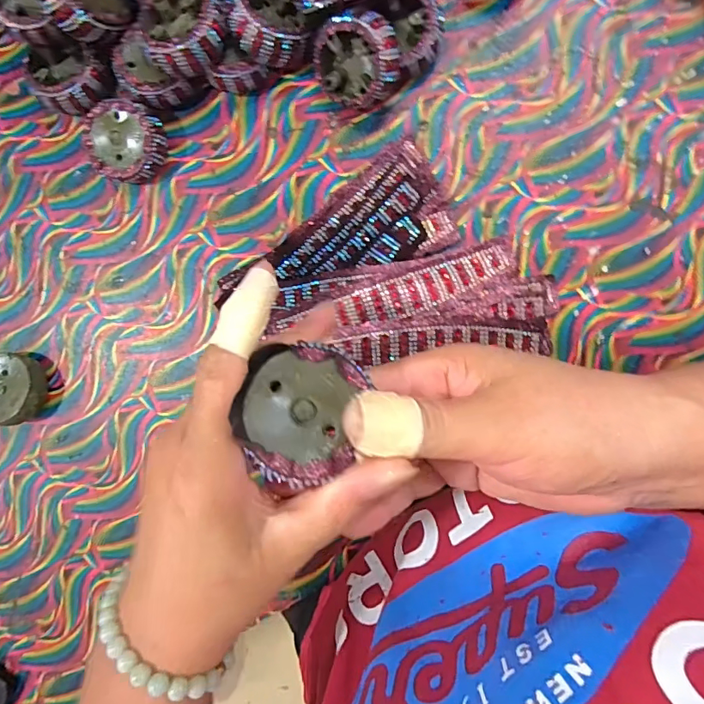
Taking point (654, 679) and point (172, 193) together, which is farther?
point (172, 193)

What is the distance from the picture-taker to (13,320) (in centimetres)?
35.5

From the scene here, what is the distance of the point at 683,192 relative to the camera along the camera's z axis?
0.303m

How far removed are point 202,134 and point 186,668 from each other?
12.41 inches

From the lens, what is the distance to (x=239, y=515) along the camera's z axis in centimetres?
17.8

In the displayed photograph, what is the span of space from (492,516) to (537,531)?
0.025 meters

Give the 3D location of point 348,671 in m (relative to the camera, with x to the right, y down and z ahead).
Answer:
(-0.002, 0.163, 0.252)

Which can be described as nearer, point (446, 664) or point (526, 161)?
point (446, 664)

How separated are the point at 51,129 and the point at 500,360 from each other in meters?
0.366

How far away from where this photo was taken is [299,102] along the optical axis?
0.326 meters

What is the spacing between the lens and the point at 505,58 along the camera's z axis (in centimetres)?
31.0

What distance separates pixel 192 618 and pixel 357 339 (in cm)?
17.3

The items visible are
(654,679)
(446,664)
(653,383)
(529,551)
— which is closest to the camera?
(654,679)

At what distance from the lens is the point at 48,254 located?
349 millimetres

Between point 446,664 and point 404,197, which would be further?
point 404,197

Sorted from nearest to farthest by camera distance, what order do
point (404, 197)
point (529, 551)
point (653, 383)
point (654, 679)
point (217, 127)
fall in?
point (654, 679) < point (653, 383) < point (529, 551) < point (404, 197) < point (217, 127)

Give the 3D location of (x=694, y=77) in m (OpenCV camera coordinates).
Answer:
(0.215, -0.172, 0.299)

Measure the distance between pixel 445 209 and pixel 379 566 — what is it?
22.9 centimetres

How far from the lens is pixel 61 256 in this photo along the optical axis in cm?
35.0

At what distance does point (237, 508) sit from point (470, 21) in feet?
1.090

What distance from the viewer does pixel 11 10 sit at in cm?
29.2

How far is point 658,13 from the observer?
298mm

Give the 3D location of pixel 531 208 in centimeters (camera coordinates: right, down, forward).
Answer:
(11.8, -9.5, 31.4)
